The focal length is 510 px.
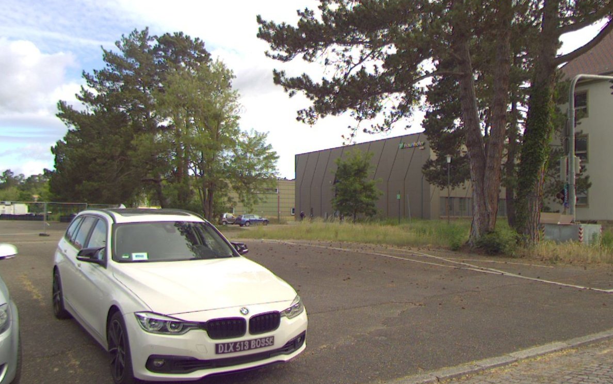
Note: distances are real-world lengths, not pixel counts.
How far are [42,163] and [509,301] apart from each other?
248ft

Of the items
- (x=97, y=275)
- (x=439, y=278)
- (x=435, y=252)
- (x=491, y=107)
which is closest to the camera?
(x=97, y=275)

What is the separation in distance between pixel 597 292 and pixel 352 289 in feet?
14.7

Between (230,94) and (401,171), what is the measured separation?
82.1ft

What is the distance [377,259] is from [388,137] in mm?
49203

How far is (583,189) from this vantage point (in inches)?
1658

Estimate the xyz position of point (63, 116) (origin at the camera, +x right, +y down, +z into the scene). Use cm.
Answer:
(-2246, -673, 4601)

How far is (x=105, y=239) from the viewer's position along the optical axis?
5.24 metres

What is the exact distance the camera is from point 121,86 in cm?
4623

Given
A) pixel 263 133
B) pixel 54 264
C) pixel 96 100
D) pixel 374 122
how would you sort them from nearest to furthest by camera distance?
pixel 54 264 → pixel 374 122 → pixel 263 133 → pixel 96 100

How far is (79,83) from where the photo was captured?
152 feet

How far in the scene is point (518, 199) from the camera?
55.8 ft

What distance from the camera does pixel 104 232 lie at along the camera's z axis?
17.5ft

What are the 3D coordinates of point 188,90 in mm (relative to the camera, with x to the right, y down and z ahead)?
(-9637, -7920, 41085)

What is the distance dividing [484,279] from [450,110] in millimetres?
36509

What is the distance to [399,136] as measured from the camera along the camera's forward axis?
195 ft

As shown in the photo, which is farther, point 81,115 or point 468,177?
point 81,115

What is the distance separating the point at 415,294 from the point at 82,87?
4571 centimetres

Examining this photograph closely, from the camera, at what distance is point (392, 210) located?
2371 inches

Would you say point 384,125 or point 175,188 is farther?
point 175,188

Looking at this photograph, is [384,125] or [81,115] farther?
[81,115]

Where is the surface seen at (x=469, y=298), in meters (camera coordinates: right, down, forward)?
(2.67, 1.68, 8.44)

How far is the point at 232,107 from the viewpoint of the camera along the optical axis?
1677 inches
